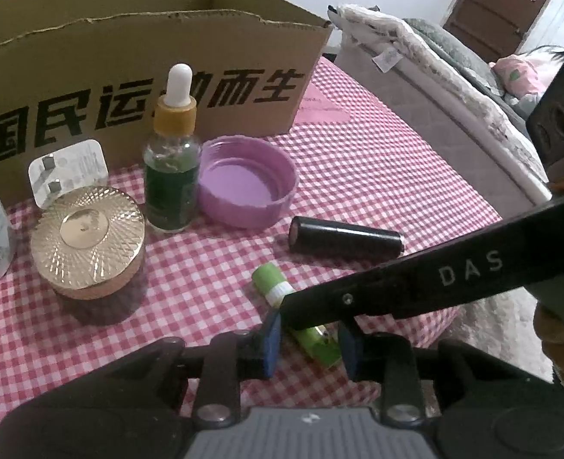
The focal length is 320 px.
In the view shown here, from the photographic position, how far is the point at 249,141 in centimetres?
23.1

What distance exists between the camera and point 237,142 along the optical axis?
0.753ft

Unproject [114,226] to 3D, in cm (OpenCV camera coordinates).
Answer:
(-7.6, -0.2, 13.1)

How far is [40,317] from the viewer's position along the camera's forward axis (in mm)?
130

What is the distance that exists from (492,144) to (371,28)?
403 millimetres

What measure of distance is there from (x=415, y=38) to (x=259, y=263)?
2.151 ft

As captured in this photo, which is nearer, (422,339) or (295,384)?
(295,384)

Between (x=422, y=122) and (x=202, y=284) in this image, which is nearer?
(x=202, y=284)

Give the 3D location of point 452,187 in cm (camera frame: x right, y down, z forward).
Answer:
(19.3, -5.0, 32.9)

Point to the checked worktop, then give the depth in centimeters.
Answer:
[393,174], 30.2 centimeters

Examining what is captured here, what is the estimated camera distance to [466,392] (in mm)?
58

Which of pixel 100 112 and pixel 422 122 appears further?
pixel 422 122

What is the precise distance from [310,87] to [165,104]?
285 millimetres

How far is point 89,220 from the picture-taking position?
127mm

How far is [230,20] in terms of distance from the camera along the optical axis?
16.4cm

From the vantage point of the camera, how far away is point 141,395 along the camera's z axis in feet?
0.202

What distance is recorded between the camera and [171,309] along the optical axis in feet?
0.519

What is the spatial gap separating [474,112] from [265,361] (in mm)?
616
